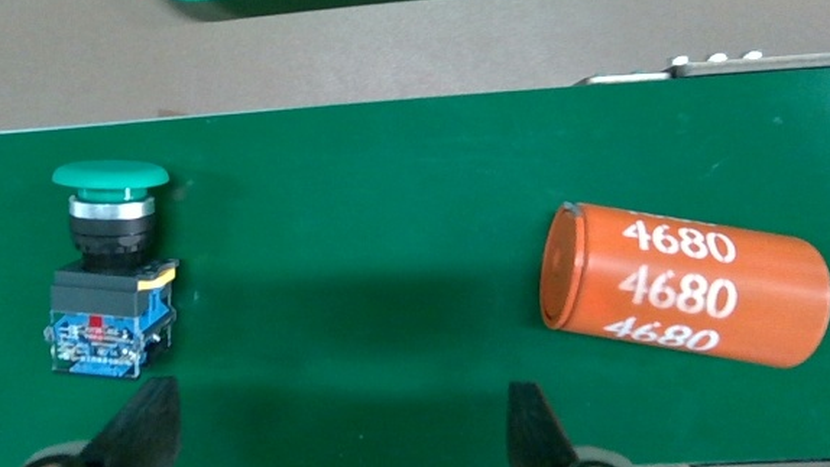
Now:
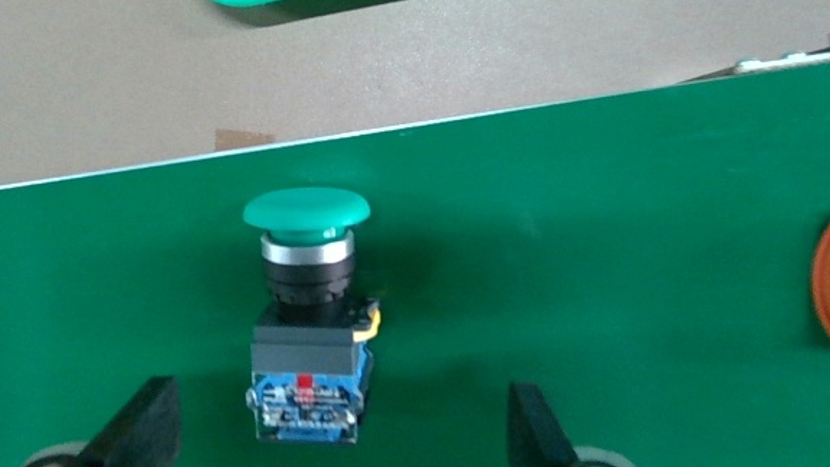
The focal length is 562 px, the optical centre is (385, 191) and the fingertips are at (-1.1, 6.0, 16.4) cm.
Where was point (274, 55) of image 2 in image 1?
[216, 47]
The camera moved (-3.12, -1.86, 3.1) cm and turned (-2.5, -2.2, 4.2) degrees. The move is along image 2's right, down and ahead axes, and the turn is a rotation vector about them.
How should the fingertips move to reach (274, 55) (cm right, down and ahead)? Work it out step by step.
Match in image 1: (216, 47)
Lens distortion: small
With the camera's turn undone = (216, 47) rotated by (2.5, 2.2, -4.2) degrees = (226, 34)
Shift in x = 226 − 274 = -48 px
Pixels from centre = 226 − 385 = -159 px
Depth = (focal length × move right − pixels from centre × move ahead) / shift = (562 × (-3.12) − (-159) × 3.1) / (-48) = (-1753.44 − (-492.9)) / (-48) = -1260.54 / (-48) = 26.3 cm
Right of the camera = (x − centre x) × depth / focal length = (274 − 385) × 26.3 / 562 = -5.2 cm
Down from the camera = (y − centre y) × depth / focal length = (55 − 191) × 26.3 / 562 = -6.4 cm
Offset = (right, down, depth) − fingertips = (-5.2, -6.4, 26.3) − (-1.1, 6.0, 16.4) = (-4.1, -12.4, 9.9) cm
Between the fingers? no
